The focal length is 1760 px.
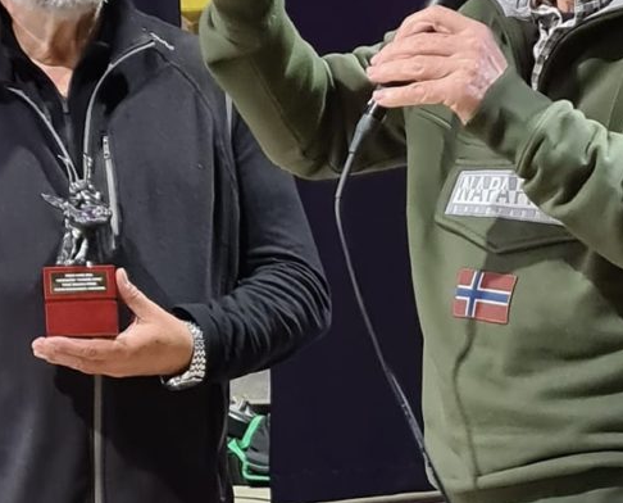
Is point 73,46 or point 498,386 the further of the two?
point 73,46

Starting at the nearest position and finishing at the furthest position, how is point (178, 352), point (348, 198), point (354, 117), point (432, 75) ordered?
point (432, 75) < point (354, 117) < point (178, 352) < point (348, 198)

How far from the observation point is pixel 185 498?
202 cm

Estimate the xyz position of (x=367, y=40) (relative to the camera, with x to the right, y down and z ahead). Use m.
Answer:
(0.17, -0.66, 5.48)

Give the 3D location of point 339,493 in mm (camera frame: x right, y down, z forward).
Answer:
(88, 767, 5604)

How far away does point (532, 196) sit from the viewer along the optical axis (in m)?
1.31

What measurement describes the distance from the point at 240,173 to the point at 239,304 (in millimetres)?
189

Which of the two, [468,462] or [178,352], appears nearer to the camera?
[468,462]

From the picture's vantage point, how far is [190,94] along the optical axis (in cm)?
211

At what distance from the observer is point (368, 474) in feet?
18.5

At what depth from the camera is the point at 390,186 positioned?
5.59 meters

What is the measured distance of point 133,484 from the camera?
200 cm

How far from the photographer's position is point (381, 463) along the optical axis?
5.66 metres

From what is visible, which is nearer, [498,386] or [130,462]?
[498,386]

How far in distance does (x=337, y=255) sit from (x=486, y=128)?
4.30m

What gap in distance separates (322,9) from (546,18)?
3.97 metres

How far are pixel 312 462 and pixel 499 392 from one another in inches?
164

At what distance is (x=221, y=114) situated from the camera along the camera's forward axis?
213 centimetres

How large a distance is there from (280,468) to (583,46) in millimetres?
4178

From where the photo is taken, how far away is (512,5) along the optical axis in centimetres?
149

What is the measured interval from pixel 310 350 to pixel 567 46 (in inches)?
160

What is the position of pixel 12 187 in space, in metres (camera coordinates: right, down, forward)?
(-0.34, -0.07, 2.04)

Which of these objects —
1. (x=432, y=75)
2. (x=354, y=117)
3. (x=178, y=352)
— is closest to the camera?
(x=432, y=75)
